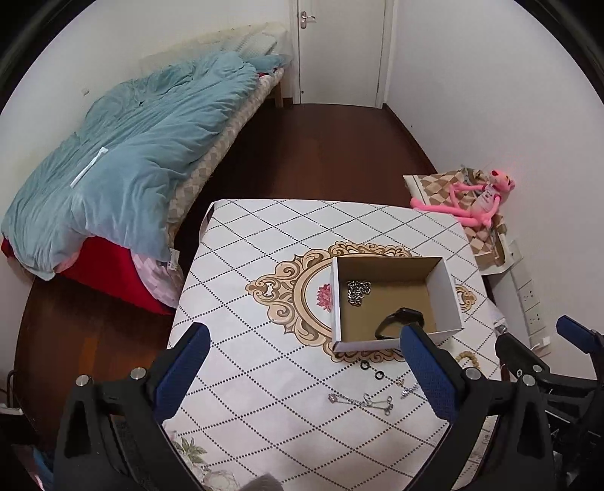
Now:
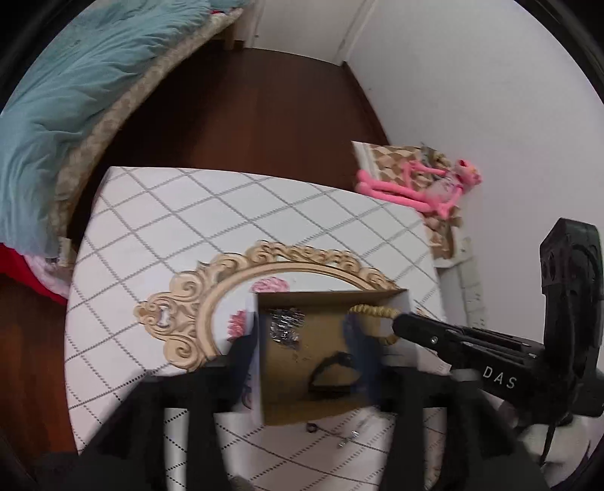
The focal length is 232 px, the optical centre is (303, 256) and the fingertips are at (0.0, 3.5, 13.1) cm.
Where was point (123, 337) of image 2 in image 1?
[234, 304]
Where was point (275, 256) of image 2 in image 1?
[348, 250]
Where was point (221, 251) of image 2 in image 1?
[310, 248]
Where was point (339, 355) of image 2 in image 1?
[398, 311]
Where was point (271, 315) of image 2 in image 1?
[348, 286]
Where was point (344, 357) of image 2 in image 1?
[401, 311]
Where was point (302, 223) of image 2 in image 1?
[366, 229]
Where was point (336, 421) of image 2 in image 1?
[399, 371]
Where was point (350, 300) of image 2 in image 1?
[402, 270]
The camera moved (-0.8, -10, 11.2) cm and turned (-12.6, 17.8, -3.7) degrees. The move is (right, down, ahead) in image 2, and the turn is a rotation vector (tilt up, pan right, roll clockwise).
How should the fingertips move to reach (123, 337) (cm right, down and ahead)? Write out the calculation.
Match in image 1: (234, 304)
Lens distortion: too large to triangulate
Depth by eye: about 19.5 cm
Right of the camera: about -20.7 cm
Down from the camera: about 9.3 cm
From the fingertips = (right, down, depth) - fingertips = (-20.7, 9.3, 19.5) - (0.0, 3.5, 13.1) = (-20.7, 5.8, 6.4) cm
Would the fingertips close on that exact spot? no
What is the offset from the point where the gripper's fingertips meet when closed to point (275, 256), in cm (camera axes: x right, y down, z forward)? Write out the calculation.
Match in image 1: (348, 250)
Lens distortion: small
Corrected for the turn = (348, 250) rotated by (12.6, -17.8, 3.7) degrees = (277, 198)
Disparity in y = 198 - 256 = -58 px
Pixels from centre = 198 - 256 = -58 px
Depth = (focal length * move down - pixels from centre * move ahead) / disparity = (232 * (-10) - (-58) * 11.2) / (-58) = (-2320 - (-649.6)) / (-58) = -1670.4 / (-58) = 28.8 cm
Right of the camera = (x - centre x) * depth / focal length = (275 - 303) * 28.8 / 232 = -3.5 cm
Down from the camera = (y - centre y) * depth / focal length = (256 - 256) * 28.8 / 232 = 0.0 cm
From the fingertips = (right, down, depth) - fingertips = (-3.5, 0.0, 28.8) - (0.0, 3.5, 13.1) = (-3.5, -3.5, 15.7) cm
Would the fingertips close on that exact spot? no
